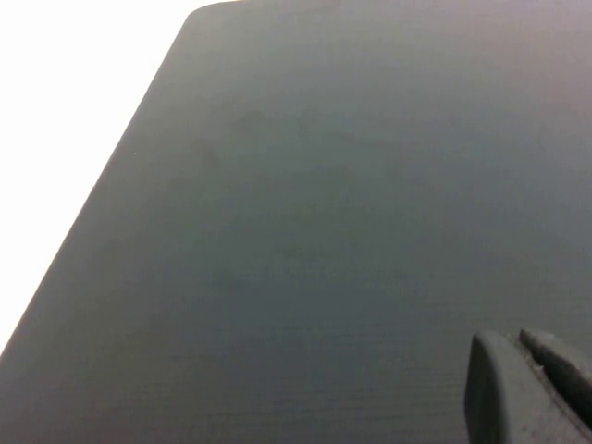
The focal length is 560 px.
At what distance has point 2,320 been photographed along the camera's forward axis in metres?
0.24

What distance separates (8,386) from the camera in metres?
0.21

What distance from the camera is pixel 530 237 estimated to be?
244 mm

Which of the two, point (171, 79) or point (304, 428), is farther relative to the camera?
point (171, 79)

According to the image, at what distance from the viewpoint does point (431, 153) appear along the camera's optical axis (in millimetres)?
307

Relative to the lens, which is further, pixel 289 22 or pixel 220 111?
pixel 289 22

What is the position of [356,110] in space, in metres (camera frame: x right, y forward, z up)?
(0.036, 0.351, 0.073)

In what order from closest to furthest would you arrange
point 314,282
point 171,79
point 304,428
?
point 304,428
point 314,282
point 171,79

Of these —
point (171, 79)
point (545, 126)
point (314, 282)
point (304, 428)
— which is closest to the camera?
point (304, 428)

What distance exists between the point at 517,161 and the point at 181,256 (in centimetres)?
17.6

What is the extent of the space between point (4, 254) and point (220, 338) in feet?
0.43

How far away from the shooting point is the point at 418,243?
9.85 inches

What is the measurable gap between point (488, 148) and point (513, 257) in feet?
0.30

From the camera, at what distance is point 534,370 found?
0.10 m

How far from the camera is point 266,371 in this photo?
207 millimetres

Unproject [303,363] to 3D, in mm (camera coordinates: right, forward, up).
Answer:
(2, 207, -50)

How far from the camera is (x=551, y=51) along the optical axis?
39.3 centimetres

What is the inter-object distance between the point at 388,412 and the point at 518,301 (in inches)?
2.80

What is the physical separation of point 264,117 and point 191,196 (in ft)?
0.28

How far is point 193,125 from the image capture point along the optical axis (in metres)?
0.36

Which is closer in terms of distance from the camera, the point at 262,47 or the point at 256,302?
the point at 256,302

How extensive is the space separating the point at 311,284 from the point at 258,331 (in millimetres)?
31

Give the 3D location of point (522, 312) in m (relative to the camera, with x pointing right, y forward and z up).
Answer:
(0.084, 0.214, -0.032)
